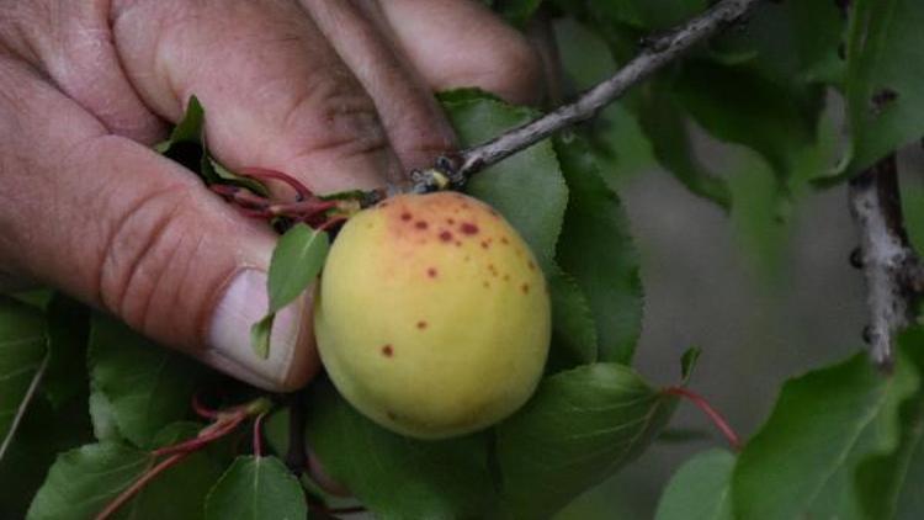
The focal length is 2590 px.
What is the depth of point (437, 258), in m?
0.442
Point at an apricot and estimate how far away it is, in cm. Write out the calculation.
Position in the image: (433, 316)
Endpoints: (391, 200), (474, 429)
Span in pixels = √((474 − 391)² + (429 − 200)²) = 244 px
Actual span ≈ 4.2 cm
Depth = focal length × actual span ÷ span in pixels = 2590 × 4.2 ÷ 244 = 44.6 cm
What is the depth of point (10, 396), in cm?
54.7
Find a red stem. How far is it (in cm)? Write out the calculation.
Position in the image: (710, 413)
Endpoints: (668, 387), (741, 444)
Span in pixels = √((741 − 668)² + (444 − 387)²) = 93 px
Actual span ≈ 1.6 cm
Depth = focal length × actual span ÷ span in pixels = 2590 × 1.6 ÷ 93 = 44.6 cm
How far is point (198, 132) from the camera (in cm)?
51.1
